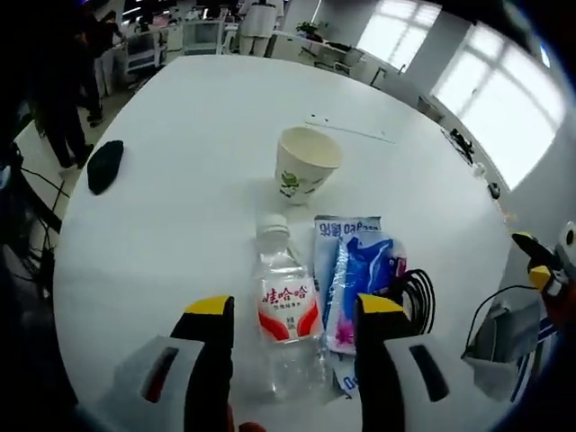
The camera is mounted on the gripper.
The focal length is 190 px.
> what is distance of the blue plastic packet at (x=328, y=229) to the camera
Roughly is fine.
221mm
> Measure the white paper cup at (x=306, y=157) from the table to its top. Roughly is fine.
79mm
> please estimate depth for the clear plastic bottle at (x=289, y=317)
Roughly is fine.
127mm
